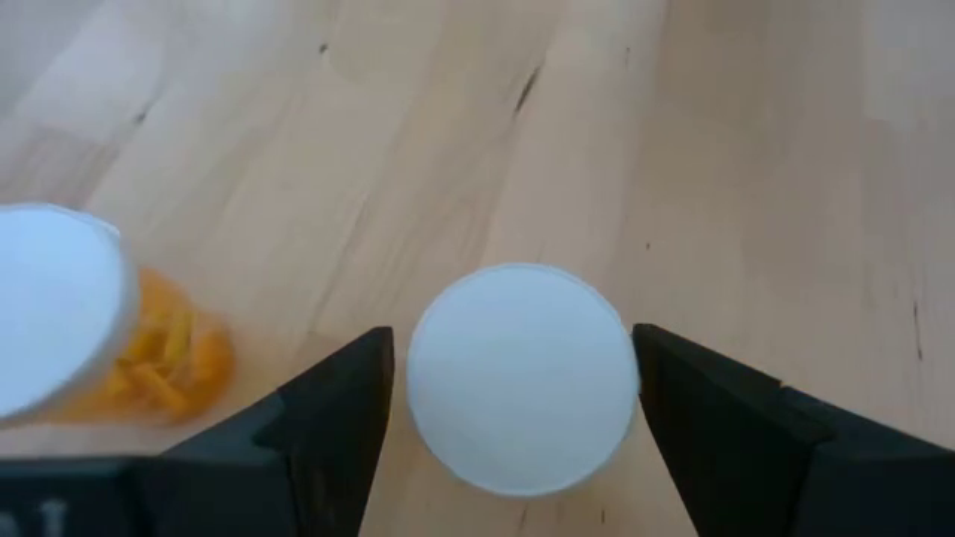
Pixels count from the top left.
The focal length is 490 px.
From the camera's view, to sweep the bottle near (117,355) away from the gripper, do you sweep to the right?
no
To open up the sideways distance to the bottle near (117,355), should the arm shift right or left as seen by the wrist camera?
right
